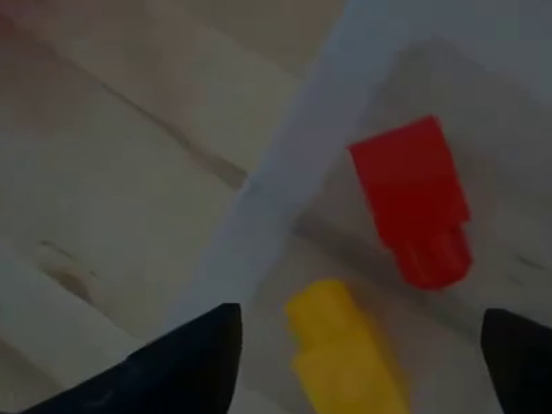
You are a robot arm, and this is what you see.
- Scanning this photo from top to bottom, which of the red block at pixel (416, 200) or the yellow block at pixel (348, 365) do you reach last?
- the yellow block
- Sweeping your gaze up the frame from its lower edge, which would you notice first, the red block at pixel (416, 200) or the yellow block at pixel (348, 365)?
- the yellow block
- If you faced the camera, which of your ears, right or left, would be farther from the red block at pixel (416, 200)?
- right
- If you counted objects on each side of the photo's vertical midline, which side's count, right or left, would leave out the red block at pixel (416, 200)?
- left
